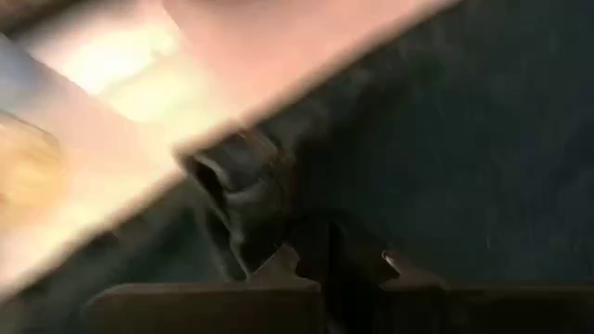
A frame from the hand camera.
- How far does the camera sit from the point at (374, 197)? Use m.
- around 0.174 m
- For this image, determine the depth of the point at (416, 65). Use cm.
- around 19.5 cm
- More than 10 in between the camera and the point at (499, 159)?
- no
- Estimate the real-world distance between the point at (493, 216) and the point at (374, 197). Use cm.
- around 6.4 cm
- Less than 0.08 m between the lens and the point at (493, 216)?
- no
